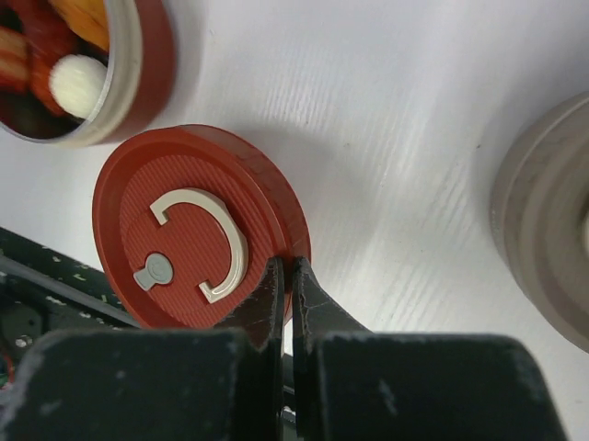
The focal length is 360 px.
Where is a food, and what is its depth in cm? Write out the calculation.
Pixel: (15, 84)
Edges: (14, 31), (14, 92)
Span in pixels = 92 − 31 = 61 px
True span ≈ 3.4 cm
Depth = focal length × true span / span in pixels = 360 × 3.4 / 61 = 20.1 cm
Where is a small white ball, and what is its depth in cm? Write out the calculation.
Pixel: (78, 75)
Edges: (66, 110), (85, 56)
Span in pixels = √((85 − 66)² + (110 − 56)²) = 57 px
True span ≈ 3.0 cm
Depth = focal length × true span / span in pixels = 360 × 3.0 / 57 = 18.9 cm
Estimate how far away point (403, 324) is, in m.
0.23
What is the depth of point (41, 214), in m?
0.29
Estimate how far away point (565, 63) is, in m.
0.17
